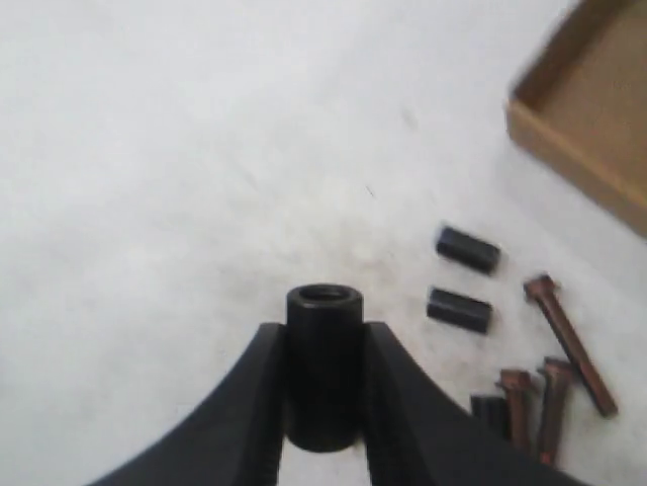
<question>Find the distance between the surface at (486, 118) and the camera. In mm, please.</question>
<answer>316 mm.</answer>
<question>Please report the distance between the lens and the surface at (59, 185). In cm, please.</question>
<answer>41.4 cm.</answer>
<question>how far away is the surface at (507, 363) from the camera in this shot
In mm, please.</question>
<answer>280 mm.</answer>
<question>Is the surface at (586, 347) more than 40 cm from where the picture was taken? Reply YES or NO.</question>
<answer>NO.</answer>
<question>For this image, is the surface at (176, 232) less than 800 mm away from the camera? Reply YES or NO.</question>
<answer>YES.</answer>
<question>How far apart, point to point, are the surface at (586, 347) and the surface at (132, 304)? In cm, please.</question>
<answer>29.7 cm.</answer>
